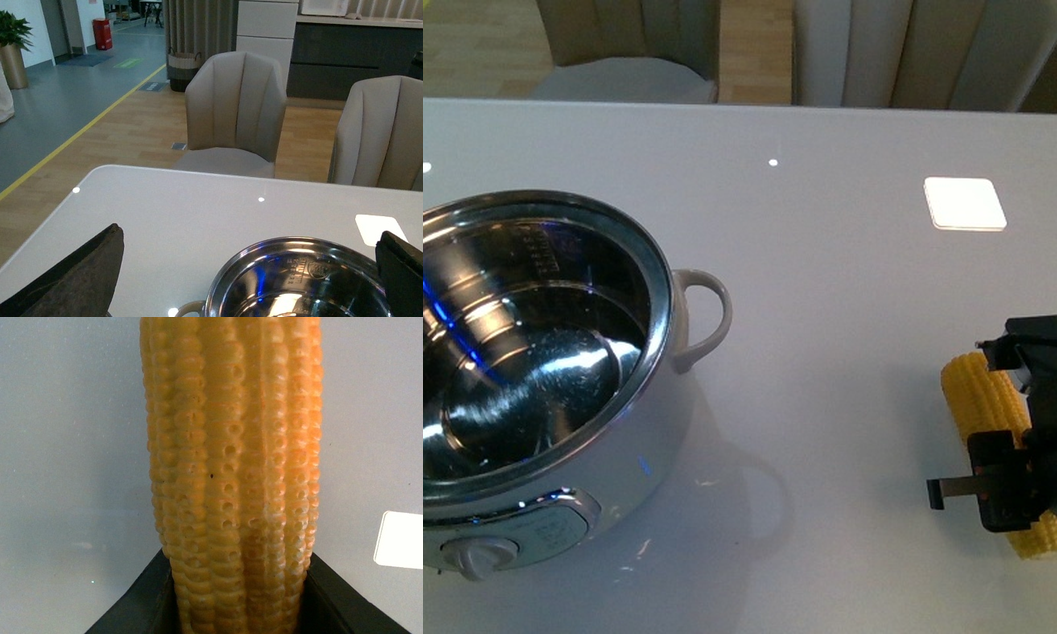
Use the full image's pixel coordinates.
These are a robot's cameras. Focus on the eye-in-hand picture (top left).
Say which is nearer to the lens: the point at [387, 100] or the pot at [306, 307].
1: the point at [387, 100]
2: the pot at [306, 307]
2
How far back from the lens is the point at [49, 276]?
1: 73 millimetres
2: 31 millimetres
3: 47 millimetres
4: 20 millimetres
1
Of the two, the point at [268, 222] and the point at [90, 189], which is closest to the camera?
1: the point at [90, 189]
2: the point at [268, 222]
2
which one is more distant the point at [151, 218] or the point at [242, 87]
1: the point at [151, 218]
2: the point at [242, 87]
2
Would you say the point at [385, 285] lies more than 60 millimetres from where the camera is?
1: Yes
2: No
1
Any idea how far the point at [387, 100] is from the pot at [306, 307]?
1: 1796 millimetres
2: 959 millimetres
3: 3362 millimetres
2
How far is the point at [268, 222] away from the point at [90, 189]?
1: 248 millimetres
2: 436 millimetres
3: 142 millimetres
2
